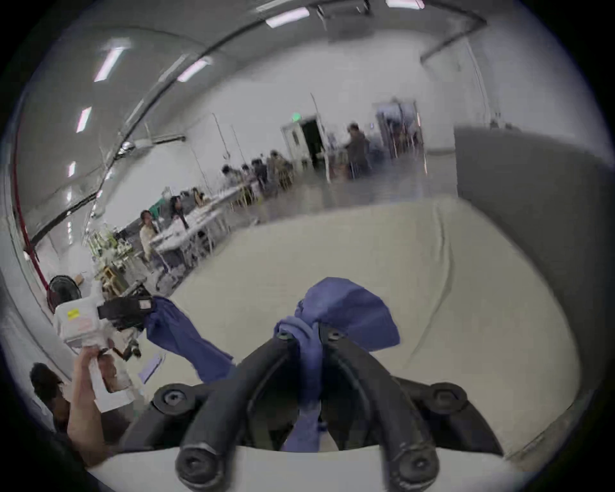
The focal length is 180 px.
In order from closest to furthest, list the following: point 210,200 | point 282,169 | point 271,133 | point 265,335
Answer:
point 265,335 < point 210,200 < point 282,169 < point 271,133

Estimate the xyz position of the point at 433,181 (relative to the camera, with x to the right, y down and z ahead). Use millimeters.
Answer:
(2523, -1291, 2936)

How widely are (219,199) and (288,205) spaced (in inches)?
67.60

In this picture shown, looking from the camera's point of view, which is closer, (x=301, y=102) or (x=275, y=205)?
(x=275, y=205)

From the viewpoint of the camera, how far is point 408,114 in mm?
4807

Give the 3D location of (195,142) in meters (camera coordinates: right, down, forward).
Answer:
(-5.335, -4.940, 6.674)

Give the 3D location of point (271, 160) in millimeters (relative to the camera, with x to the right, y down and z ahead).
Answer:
(-942, -2270, 4415)

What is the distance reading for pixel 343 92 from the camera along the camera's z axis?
15.756 feet

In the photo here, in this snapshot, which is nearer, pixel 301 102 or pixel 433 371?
pixel 433 371

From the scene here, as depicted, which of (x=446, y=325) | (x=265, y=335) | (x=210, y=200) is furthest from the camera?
(x=210, y=200)

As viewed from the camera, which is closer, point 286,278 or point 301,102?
point 286,278

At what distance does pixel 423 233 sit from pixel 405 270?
11.47 inches

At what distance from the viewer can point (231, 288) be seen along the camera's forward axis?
2.844 feet

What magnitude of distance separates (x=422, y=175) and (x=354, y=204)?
2098 mm

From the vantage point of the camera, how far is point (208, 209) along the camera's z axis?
1881mm

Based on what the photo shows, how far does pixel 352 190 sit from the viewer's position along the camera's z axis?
11.699 feet

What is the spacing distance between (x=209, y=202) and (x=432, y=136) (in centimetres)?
741.5

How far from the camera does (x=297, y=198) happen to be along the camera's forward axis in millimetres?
4118

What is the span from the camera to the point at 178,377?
1.483 ft

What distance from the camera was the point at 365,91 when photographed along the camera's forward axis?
461.6cm

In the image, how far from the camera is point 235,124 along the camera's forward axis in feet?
19.797

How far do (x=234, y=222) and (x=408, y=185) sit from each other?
12.549 ft

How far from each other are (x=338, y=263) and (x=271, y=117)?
23.578ft
